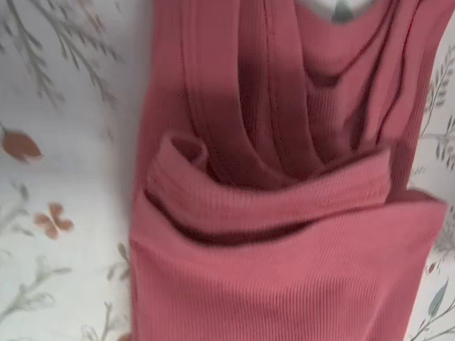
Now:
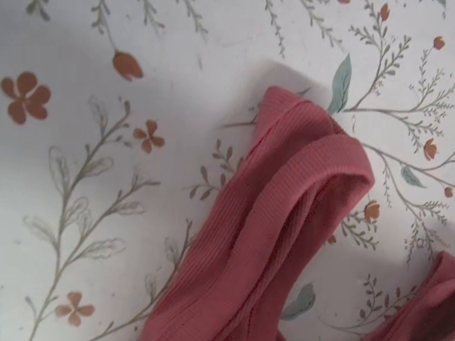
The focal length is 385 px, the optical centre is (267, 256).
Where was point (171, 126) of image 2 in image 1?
[79, 206]
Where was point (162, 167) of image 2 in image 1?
[72, 251]
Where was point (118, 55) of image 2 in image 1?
[7, 135]
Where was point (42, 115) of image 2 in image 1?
out of view
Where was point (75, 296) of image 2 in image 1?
out of view
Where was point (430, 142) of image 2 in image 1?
hidden
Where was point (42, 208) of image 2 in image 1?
out of view
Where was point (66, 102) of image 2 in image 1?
out of view
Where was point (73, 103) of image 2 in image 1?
out of view
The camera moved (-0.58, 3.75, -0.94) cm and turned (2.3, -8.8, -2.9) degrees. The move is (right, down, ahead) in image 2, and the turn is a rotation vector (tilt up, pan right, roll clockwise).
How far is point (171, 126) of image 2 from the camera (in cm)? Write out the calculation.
In image 1: (79, 206)
Lens distortion: small, but non-square pixels can throw off triangulation
Depth by eye: about 16.4 cm
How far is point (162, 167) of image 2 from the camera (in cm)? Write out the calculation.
In image 1: (72, 251)
Lens distortion: small, but non-square pixels can throw off triangulation
Depth by eye: about 16.5 cm
